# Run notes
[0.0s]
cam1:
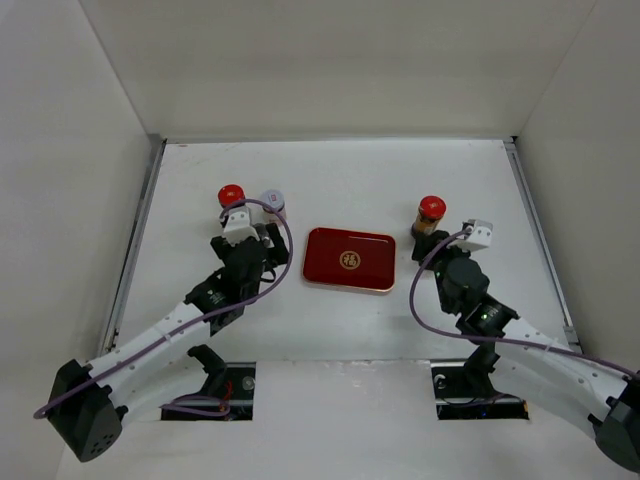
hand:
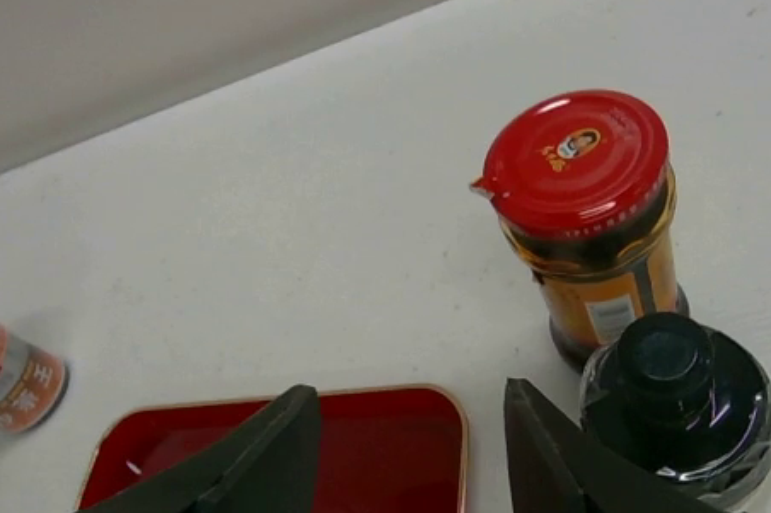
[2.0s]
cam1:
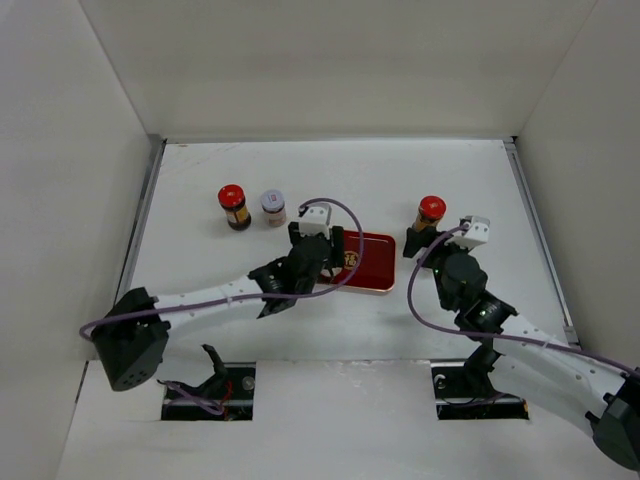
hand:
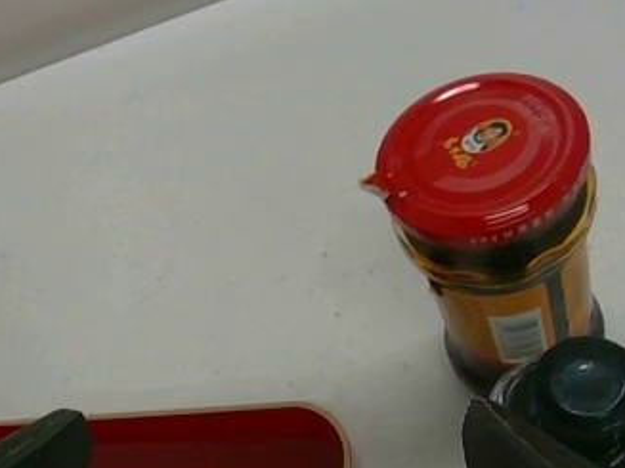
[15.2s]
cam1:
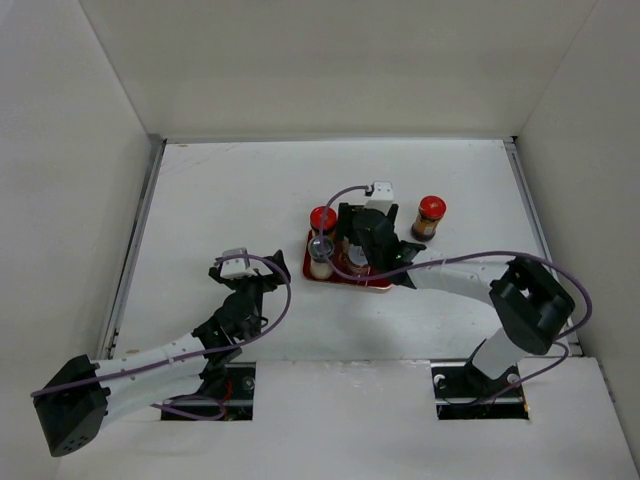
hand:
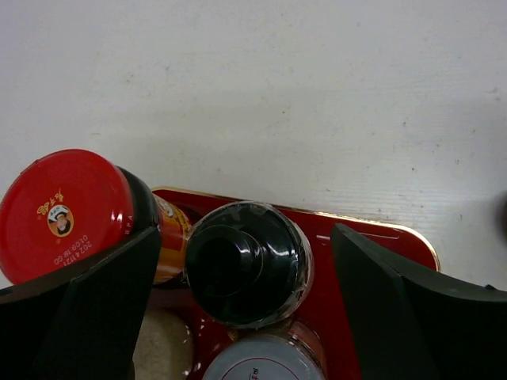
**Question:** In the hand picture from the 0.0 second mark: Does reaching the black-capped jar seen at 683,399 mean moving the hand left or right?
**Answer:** right

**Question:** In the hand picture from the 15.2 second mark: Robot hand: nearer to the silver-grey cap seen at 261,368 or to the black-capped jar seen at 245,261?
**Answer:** the black-capped jar

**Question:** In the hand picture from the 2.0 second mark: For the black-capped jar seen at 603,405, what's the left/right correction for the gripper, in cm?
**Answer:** right: 7.4 centimetres

